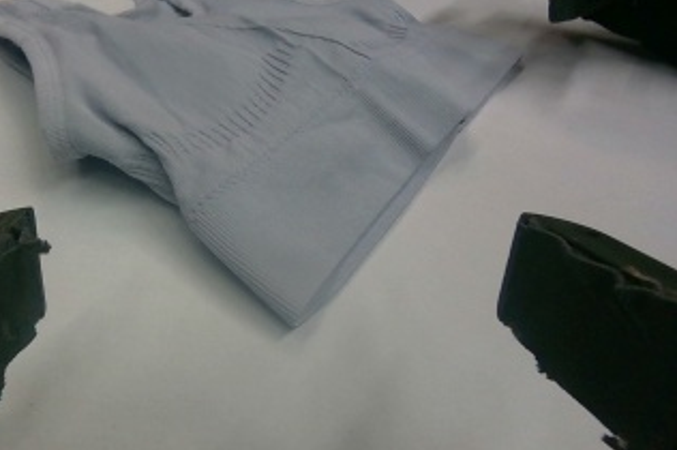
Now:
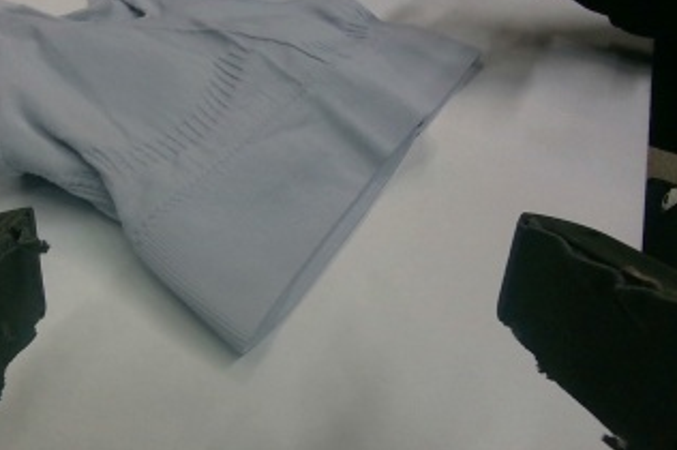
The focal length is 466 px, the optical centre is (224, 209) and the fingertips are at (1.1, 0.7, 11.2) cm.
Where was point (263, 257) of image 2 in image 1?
[312, 239]
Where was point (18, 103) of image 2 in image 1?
[81, 91]
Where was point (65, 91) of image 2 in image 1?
[124, 81]
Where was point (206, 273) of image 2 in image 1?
[259, 250]
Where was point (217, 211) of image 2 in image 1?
[268, 194]
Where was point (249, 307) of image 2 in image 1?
[300, 284]
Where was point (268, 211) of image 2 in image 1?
[316, 197]
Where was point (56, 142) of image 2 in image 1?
[118, 127]
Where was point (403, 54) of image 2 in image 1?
[444, 54]
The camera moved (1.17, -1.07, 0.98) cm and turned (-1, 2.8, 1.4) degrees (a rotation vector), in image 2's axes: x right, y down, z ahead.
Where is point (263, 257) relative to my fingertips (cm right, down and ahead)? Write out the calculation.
In image 1: (312, 239)
Lens distortion: small
With the camera's turn undone = (312, 239) rotated by (1, -2.8, -1.4) degrees = (289, 229)
Disparity in y = 229 - 257 = -28 px
Pixels from centre = 229 - 209 = 20 px
Depth = (focal length · move down - pixels from centre · move ahead) / disparity = (466 · (-1.07) - 20 · 0.98) / (-28) = (-498.62 - 19.6) / (-28) = -518.22 / (-28) = 18.5 cm
Right of the camera = (x - centre x) · depth / focal length = (263 - 224) · 18.5 / 466 = 1.5 cm
Down from the camera = (y - centre y) · depth / focal length = (257 - 209) · 18.5 / 466 = 1.9 cm
Offset = (right, down, depth) - fingertips = (1.5, 1.9, 18.5) - (1.1, 0.7, 11.2) = (0.4, 1.2, 7.3) cm
Would the fingertips close on that exact spot? no
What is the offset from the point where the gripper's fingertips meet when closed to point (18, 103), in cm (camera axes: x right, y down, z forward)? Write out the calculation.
In image 1: (81, 91)
Lens distortion: small
With the camera's turn undone = (81, 91) rotated by (1, -2.8, -1.4) degrees = (52, 84)
Disparity in x = 52 - 18 = 34 px
Pixels from centre = 52 - 224 = -172 px
Depth = (focal length · move right - pixels from centre · move ahead) / disparity = (466 · 1.17 - (-172) · 0.98) / 34 = (545.22 - (-168.56)) / 34 = 713.78 / 34 = 21.0 cm
Right of the camera = (x - centre x) · depth / focal length = (18 - 224) · 21.0 / 466 = -9.3 cm
Down from the camera = (y - centre y) · depth / focal length = (103 - 209) · 21.0 / 466 = -4.8 cm
Offset = (right, down, depth) - fingertips = (-9.3, -4.8, 21.0) - (1.1, 0.7, 11.2) = (-10.4, -5.5, 9.8) cm
Would the fingertips close on that exact spot? no
